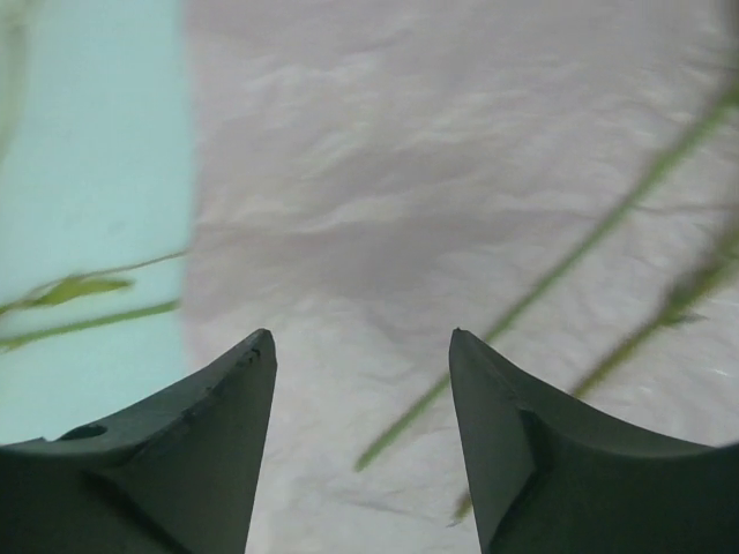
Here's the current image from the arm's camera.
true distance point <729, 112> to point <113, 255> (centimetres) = 39.1
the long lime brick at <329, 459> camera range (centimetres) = Not in frame
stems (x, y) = <576, 254>
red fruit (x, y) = Not in view
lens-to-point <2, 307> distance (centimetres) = 36.1
